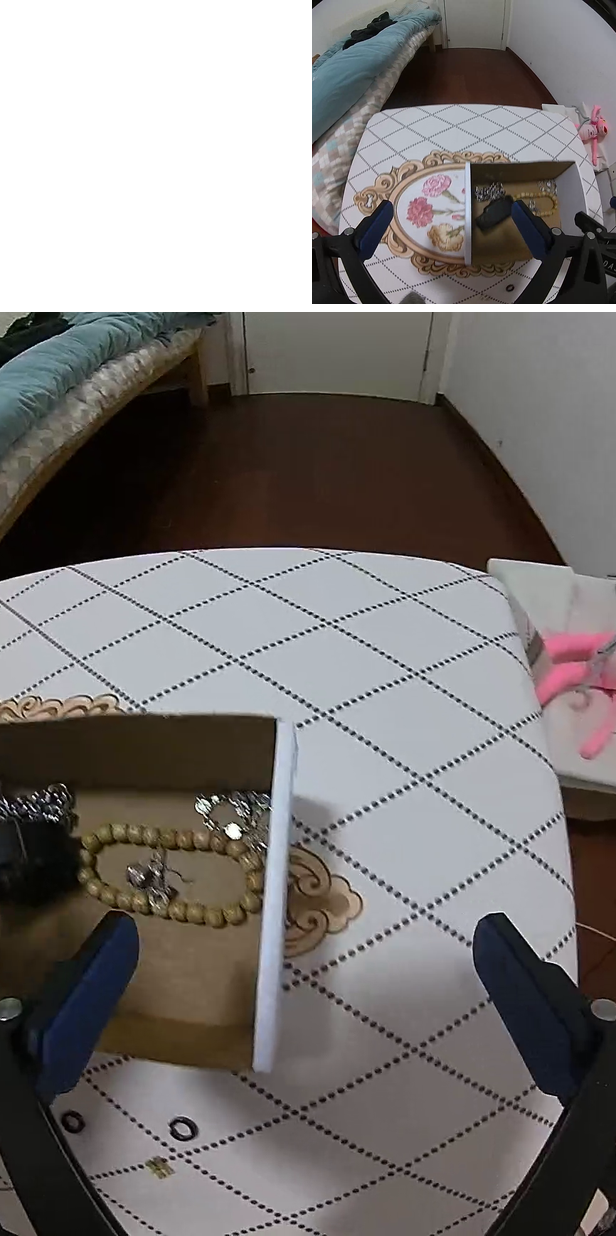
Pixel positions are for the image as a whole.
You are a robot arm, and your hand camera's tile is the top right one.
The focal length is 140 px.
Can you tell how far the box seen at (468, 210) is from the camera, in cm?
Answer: 14 cm
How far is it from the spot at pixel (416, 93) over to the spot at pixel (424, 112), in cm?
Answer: 90 cm
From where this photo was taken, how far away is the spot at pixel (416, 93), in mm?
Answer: 1065 mm
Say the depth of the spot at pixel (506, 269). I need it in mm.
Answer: 157 mm
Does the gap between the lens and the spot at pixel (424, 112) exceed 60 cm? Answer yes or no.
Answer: no
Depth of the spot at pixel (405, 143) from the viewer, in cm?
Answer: 27 cm
